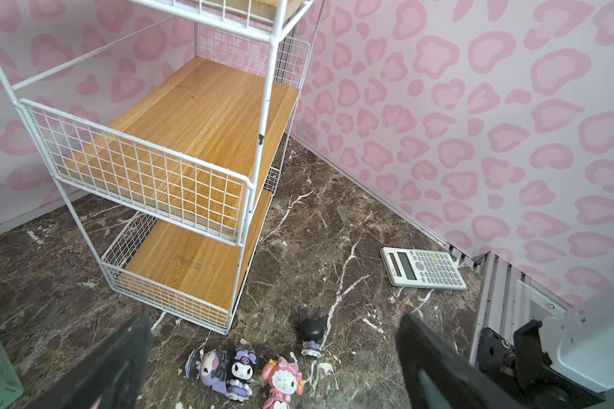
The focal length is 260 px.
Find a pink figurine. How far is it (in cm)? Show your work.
Location: (281, 372)
Edges: (270, 384), (304, 383)
Apparent span = sqrt((304 - 270)**2 + (384 - 383)**2) = 34 px
Real span ~ 4.9 cm
Distance from the camera = focal length * real span / apparent span = 260 * 4.9 / 34 = 37.5 cm
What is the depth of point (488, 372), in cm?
42.0
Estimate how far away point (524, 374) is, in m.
0.353
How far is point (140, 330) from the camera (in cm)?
8.6
